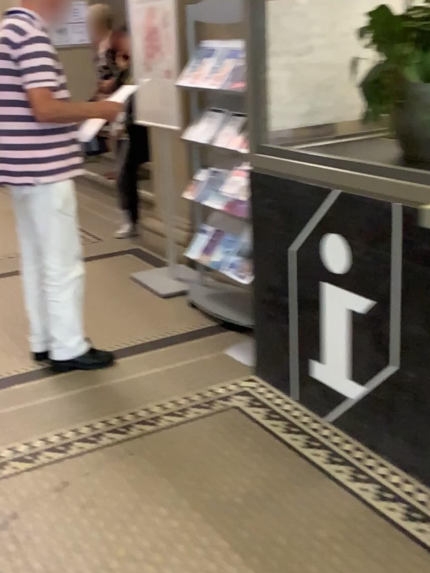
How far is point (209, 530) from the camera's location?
2.44 m

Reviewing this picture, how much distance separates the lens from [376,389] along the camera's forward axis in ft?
9.12

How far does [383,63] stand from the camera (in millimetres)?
2779

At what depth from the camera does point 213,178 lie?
165 inches

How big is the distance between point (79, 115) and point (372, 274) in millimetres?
1415

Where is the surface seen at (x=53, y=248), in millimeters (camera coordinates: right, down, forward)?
(-727, -169, 3515)

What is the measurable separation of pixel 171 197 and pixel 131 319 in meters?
0.76

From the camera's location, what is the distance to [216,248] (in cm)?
418

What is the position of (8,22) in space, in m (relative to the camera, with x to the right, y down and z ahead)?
(-0.85, -1.08, 3.17)

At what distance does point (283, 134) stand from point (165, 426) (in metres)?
1.27

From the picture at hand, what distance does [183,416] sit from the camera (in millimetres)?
3162

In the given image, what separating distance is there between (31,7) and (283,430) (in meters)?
1.99

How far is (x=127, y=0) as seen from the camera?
4.51 meters

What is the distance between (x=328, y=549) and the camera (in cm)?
234

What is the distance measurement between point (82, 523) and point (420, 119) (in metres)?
1.73

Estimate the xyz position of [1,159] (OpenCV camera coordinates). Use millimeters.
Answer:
(-903, -536, 3285)

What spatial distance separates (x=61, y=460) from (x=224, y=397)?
0.76m

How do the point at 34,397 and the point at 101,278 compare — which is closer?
the point at 34,397

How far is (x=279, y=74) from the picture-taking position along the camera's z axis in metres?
3.16
